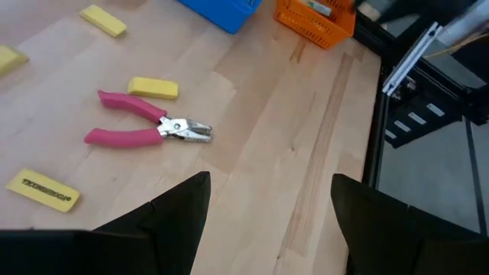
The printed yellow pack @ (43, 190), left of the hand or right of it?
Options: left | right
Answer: left
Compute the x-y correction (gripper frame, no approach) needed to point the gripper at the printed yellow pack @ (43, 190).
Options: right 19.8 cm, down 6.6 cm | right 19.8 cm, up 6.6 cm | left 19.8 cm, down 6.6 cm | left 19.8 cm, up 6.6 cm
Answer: left 19.8 cm, down 6.6 cm
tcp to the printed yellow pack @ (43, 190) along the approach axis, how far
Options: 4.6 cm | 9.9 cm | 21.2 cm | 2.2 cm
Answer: 9.9 cm
